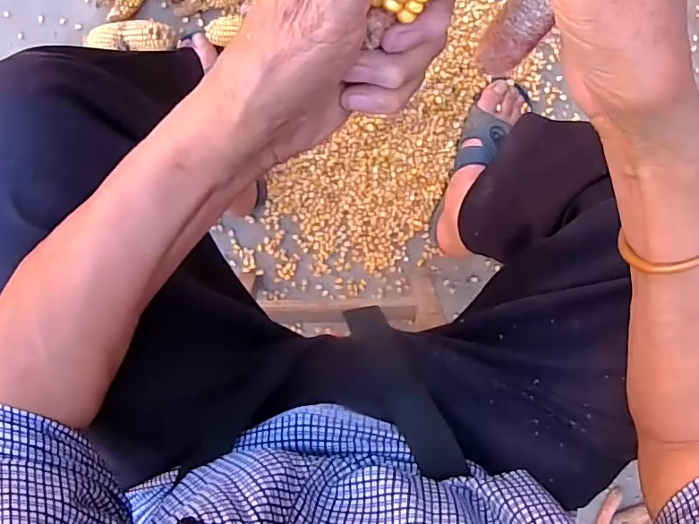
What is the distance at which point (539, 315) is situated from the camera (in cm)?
37.3

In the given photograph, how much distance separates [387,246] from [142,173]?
568mm

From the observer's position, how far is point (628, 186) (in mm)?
219

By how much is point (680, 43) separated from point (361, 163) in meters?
0.58

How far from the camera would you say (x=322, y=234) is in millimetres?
762

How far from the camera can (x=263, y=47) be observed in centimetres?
18.5

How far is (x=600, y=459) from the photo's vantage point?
35.0cm

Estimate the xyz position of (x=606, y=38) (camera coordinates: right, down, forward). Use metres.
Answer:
(0.083, -0.073, 0.156)

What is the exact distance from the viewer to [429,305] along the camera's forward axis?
0.68 meters

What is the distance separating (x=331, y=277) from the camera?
2.580 feet

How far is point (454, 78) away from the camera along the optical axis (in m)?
0.67

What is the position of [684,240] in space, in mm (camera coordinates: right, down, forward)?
(145, -6, 209)

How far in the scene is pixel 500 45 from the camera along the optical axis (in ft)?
0.76

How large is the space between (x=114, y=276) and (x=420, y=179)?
21.58 inches

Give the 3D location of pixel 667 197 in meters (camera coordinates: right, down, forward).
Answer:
(0.130, -0.024, 0.200)
